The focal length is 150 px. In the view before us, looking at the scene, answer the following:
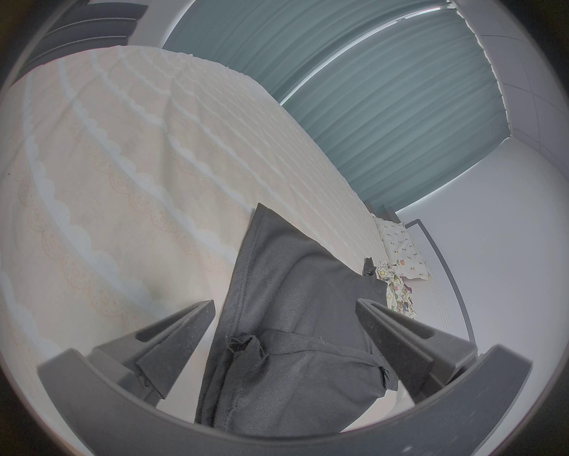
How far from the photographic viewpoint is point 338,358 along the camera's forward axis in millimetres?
170

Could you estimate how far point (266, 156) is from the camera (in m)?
0.32

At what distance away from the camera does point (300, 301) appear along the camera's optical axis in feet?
0.59

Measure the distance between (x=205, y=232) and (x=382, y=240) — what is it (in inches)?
57.42

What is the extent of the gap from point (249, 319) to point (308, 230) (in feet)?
0.68

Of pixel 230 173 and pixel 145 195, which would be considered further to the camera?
pixel 230 173

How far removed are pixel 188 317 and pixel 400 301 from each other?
30.57 inches

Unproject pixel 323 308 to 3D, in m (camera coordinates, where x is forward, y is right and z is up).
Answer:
(0.208, 0.058, -0.118)

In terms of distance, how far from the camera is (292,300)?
173 millimetres

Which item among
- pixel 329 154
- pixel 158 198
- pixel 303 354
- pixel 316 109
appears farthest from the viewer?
pixel 329 154

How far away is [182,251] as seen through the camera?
4.60 inches

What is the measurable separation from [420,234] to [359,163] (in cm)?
100.6

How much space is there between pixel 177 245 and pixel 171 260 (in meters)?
0.01

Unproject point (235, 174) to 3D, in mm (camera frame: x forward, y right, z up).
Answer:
(218, -72, 80)

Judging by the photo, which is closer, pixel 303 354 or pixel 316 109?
pixel 303 354

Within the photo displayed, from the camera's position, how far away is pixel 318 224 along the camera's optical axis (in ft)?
1.15

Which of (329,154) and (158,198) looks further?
(329,154)

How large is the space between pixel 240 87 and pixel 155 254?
0.72m

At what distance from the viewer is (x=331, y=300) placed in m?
0.23

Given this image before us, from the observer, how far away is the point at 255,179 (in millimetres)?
248

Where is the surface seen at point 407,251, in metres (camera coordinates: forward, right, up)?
(1.130, 1.093, -0.205)

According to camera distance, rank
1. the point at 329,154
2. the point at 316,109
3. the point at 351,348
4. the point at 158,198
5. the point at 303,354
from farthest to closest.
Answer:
the point at 329,154 → the point at 316,109 → the point at 351,348 → the point at 303,354 → the point at 158,198

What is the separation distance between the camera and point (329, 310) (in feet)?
0.71
